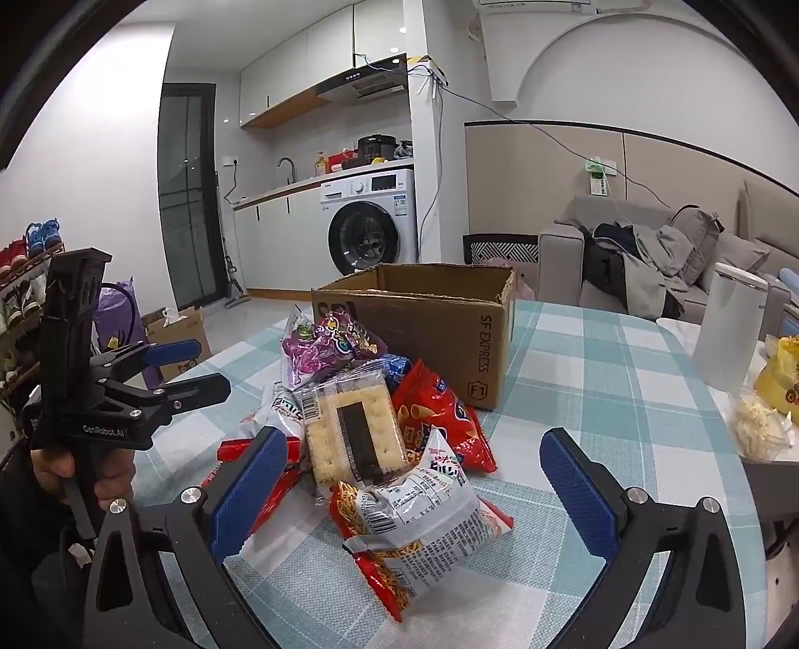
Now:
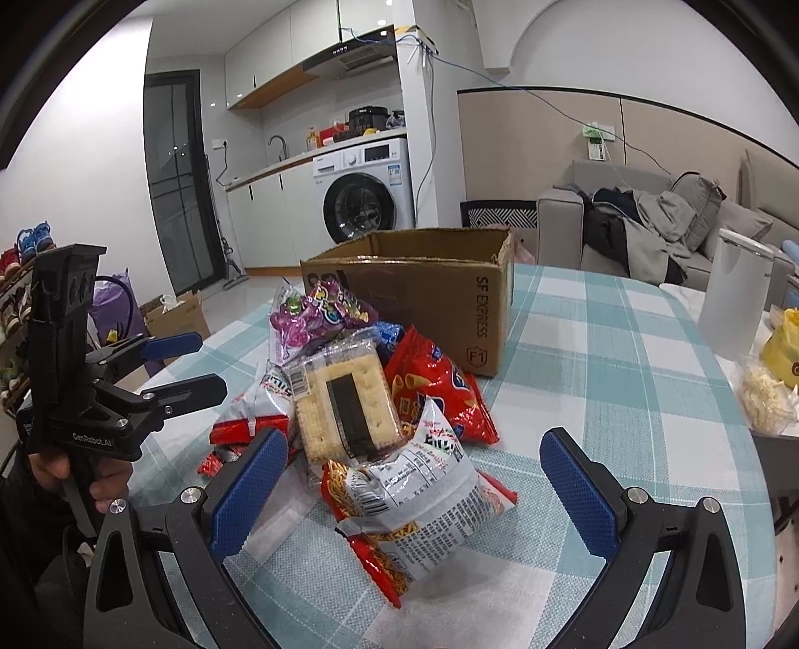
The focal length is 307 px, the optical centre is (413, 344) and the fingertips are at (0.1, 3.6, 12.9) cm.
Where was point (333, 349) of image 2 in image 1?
[344, 378]
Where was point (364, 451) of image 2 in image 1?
[371, 475]
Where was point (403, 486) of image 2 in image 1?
[410, 507]
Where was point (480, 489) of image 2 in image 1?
[480, 512]
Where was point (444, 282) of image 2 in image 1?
[450, 319]
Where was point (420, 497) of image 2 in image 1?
[426, 518]
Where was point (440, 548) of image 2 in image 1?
[442, 565]
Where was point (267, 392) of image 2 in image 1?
[279, 414]
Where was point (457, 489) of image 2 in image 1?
[459, 512]
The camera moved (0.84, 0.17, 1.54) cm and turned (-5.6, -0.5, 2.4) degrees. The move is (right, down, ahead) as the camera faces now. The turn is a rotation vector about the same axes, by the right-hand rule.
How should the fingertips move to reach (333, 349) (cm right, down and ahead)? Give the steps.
Same point in image 1: (344, 378)
Lens distortion: small
Corrected for the turn = (344, 378) rotated by (5.6, 0.5, -2.4) degrees = (348, 351)
Parallax in x = 348 − 333 = 15 px
Pixels from centre = 348 − 413 = -65 px
Depth = (focal length × move right − pixels from centre × move ahead) ÷ parallax = (307 × 0.84 − (-65) × 1.54) ÷ 15 = (257.88 − (-100.1)) ÷ 15 = 357.98 ÷ 15 = 23.9 cm
Right of the camera ≈ -6.4 cm
Down from the camera ≈ 0.4 cm
From the fingertips = (right, down, depth) − fingertips = (-6.4, 0.4, 23.9) − (0.1, 3.6, 12.9) = (-6.5, -3.2, 11.0) cm
Between the fingers? no
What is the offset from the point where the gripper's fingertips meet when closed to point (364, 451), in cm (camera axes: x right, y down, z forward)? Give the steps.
Same point in image 1: (371, 475)
Lens distortion: small
Corrected for the turn = (371, 475) rotated by (5.6, 0.5, -2.4) degrees = (380, 442)
Parallax in x = 380 − 364 = 16 px
Pixels from centre = 380 − 413 = -33 px
Depth = (focal length × move right − pixels from centre × move ahead) ÷ parallax = (307 × 0.84 − (-33) × 1.54) ÷ 16 = (257.88 − (-50.82)) ÷ 16 = 308.7 ÷ 16 = 19.3 cm
Right of the camera ≈ -3.2 cm
Down from the camera ≈ 7.1 cm
From the fingertips = (right, down, depth) − fingertips = (-3.2, 7.1, 19.3) − (0.1, 3.6, 12.9) = (-3.3, 3.5, 6.4) cm
Between the fingers? no
